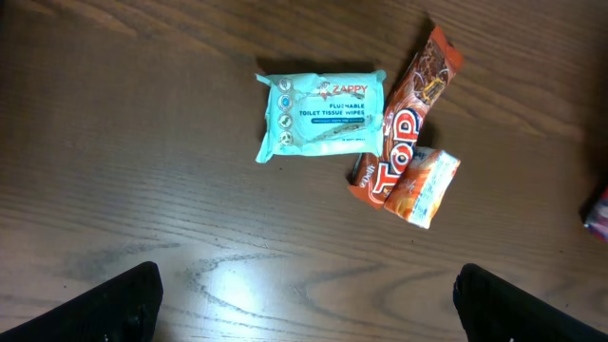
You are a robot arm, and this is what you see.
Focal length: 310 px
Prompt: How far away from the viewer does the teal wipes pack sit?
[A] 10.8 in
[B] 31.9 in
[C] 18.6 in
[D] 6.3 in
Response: [A]

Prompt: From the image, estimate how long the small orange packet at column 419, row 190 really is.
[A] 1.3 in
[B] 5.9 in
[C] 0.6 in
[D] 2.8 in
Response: [D]

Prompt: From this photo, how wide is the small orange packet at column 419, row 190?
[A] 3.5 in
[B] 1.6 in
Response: [B]

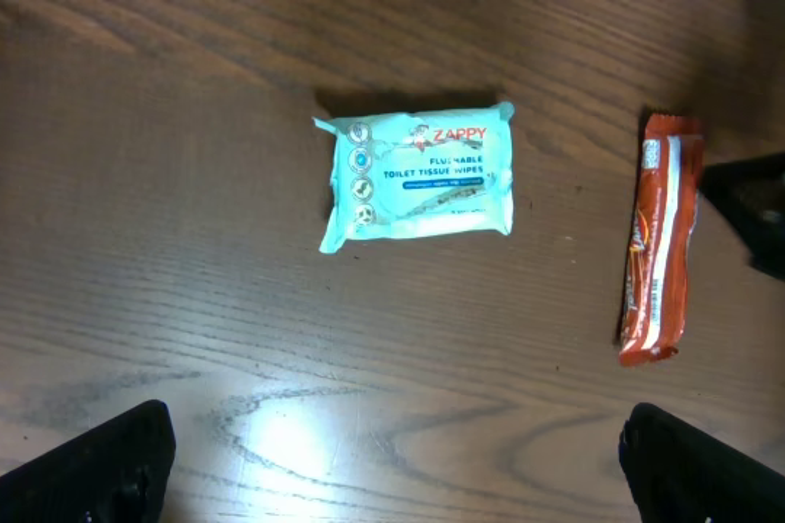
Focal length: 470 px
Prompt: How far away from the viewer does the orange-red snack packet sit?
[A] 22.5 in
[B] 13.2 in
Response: [B]

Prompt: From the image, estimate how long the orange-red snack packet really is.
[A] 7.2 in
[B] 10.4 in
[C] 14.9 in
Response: [A]

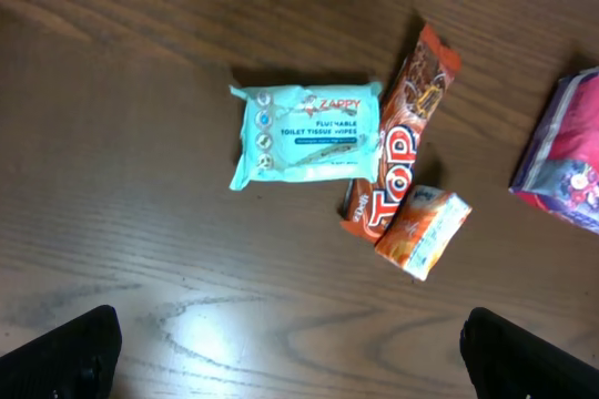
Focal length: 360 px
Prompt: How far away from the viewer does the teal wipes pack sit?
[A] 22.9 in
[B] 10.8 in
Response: [B]

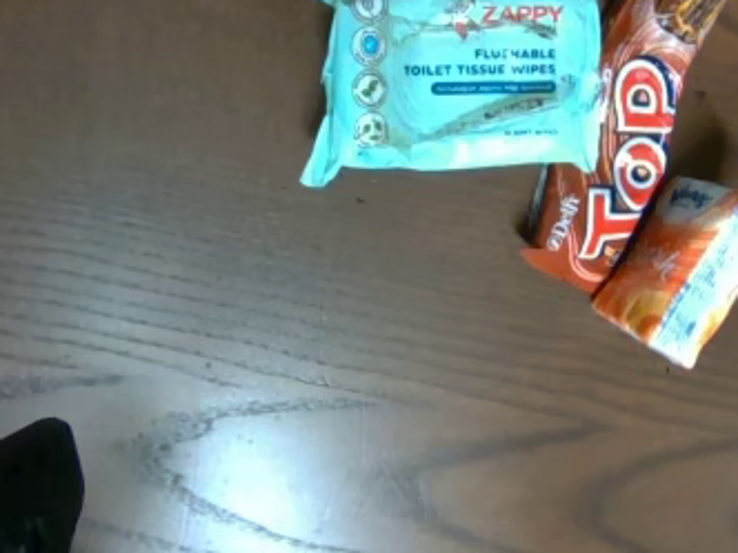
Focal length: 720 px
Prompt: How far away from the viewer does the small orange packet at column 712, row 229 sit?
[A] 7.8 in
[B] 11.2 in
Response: [B]

